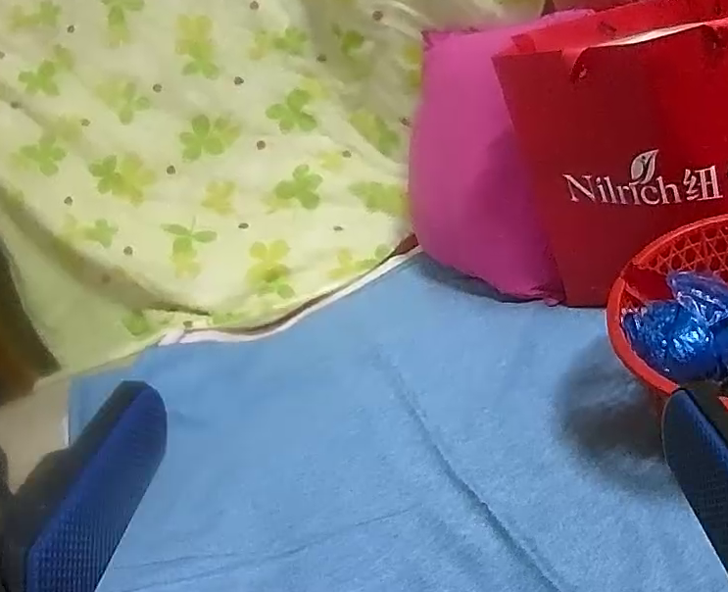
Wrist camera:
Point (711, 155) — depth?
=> 49.5 cm
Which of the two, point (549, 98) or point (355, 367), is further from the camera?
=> Point (355, 367)
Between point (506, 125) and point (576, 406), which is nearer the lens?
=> Point (576, 406)
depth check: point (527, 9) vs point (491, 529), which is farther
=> Point (527, 9)
